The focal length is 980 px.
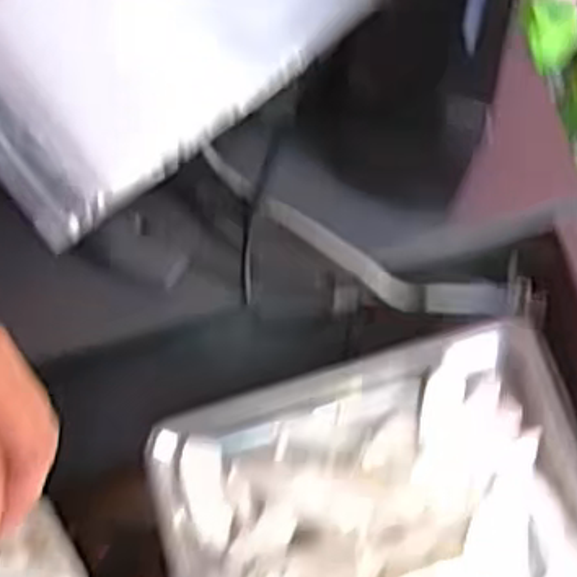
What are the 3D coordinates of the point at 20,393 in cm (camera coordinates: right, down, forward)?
(-11.3, 4.4, 41.2)

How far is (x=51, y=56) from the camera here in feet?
1.750

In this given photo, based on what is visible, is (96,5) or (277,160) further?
(277,160)

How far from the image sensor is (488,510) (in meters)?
0.617

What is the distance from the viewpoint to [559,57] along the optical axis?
2.554ft

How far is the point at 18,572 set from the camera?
18.51 inches

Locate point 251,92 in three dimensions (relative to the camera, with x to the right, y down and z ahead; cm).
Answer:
(-2.1, -11.1, 54.8)

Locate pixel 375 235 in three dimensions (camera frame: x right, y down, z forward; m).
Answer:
(0.058, -0.036, 0.659)

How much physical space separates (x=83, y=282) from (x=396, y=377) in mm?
220

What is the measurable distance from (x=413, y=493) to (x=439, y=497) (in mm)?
19

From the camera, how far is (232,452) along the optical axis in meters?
0.630

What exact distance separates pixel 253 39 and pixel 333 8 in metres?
0.053

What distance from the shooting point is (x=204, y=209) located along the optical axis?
658mm

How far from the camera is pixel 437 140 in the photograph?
56.5 centimetres

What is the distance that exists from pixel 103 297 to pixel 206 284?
7.3 cm

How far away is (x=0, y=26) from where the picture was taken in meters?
0.533

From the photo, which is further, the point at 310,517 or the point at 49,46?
the point at 310,517

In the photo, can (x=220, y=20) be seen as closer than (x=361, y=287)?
Yes

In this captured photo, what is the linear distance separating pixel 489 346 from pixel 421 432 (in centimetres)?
7.3

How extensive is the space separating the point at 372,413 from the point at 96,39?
0.943ft

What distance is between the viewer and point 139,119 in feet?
1.749
